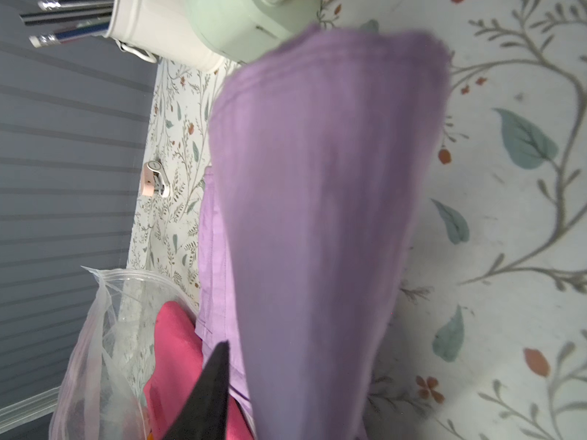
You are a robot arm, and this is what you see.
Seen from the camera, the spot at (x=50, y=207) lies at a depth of 0.432 m.
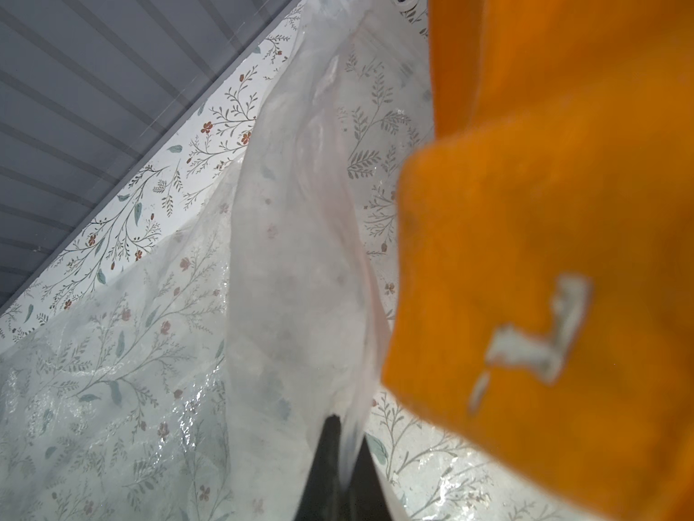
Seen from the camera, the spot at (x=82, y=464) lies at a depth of 0.359 m.
